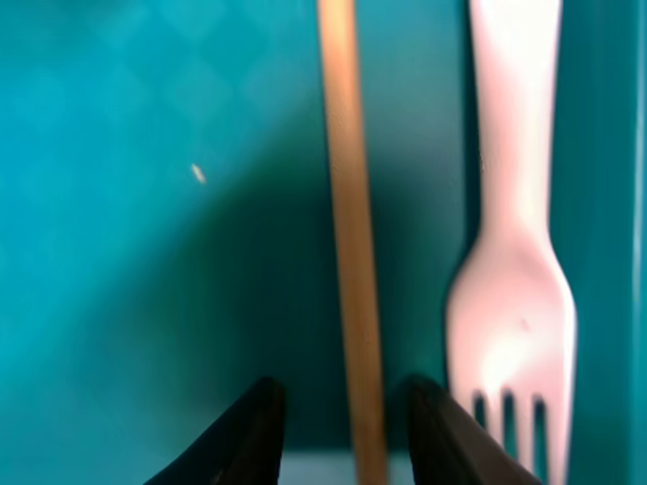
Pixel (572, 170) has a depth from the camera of 8 cm.
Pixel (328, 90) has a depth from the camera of 9 cm.
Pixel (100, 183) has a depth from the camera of 10 cm.
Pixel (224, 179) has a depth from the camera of 10 cm.
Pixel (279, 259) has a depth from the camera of 10 cm.
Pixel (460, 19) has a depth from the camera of 9 cm.
